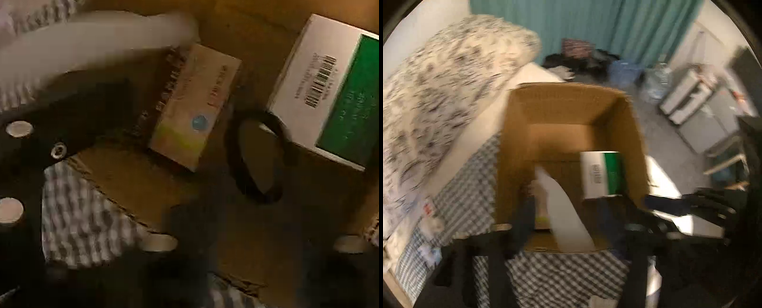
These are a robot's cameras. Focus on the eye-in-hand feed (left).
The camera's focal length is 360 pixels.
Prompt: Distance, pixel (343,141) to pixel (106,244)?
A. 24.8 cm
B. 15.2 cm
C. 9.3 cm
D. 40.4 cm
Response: A

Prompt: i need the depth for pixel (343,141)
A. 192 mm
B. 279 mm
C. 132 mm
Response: A

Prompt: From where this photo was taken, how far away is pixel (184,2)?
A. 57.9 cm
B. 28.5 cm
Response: B

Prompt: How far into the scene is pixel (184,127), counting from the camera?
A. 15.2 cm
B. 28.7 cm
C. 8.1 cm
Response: B

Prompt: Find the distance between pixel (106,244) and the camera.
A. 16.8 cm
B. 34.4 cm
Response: B

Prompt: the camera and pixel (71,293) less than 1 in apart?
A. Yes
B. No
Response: B

